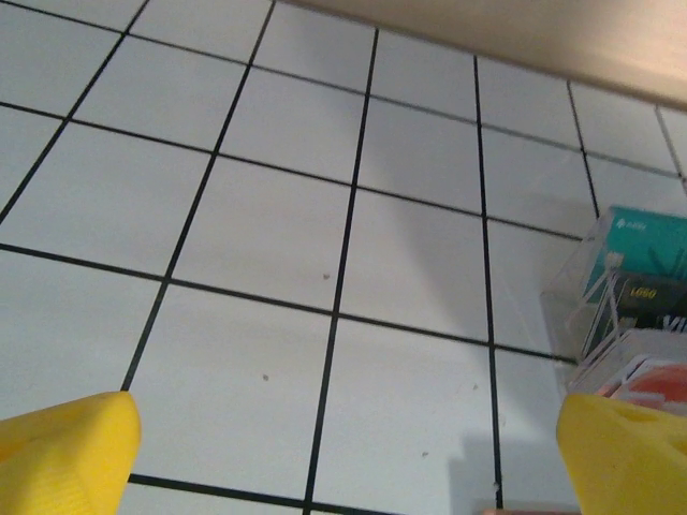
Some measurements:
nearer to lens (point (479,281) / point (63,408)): point (63,408)
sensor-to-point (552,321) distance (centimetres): 27.9
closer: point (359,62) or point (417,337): point (417,337)
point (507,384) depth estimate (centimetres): 25.3
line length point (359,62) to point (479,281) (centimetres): 22.3
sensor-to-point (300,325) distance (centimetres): 24.5
